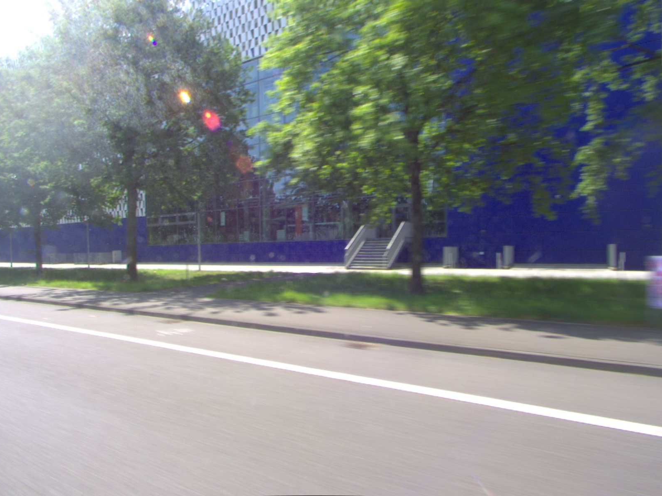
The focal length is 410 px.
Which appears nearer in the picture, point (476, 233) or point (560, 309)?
point (560, 309)

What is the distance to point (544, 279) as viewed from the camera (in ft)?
53.3

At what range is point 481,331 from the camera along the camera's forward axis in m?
7.58

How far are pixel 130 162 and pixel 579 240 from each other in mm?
24815

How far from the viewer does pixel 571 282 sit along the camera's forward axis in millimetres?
15621

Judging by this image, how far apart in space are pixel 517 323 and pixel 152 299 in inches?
405

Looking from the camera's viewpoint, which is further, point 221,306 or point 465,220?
point 465,220

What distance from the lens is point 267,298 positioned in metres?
12.0

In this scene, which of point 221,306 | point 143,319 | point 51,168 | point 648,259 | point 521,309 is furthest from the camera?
point 51,168

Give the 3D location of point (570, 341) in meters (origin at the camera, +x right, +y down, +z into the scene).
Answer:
(3.88, 1.46, 6.74)

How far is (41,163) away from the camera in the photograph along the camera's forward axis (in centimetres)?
2297

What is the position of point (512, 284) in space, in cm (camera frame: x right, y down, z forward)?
(665, 132, 1523)

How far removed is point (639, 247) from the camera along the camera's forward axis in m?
22.0

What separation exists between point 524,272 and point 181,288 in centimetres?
1626

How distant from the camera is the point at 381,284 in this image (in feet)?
54.5

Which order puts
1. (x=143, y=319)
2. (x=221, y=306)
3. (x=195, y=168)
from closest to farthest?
(x=143, y=319) < (x=221, y=306) < (x=195, y=168)

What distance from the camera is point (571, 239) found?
77.1ft

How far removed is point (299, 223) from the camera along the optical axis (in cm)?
4704

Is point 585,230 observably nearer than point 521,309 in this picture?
No

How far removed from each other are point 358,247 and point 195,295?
590 inches

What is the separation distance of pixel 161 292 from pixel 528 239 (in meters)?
20.5

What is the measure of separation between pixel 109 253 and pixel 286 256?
83.0 feet

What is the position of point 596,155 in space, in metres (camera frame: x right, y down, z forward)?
(9.77, -3.27, 15.49)
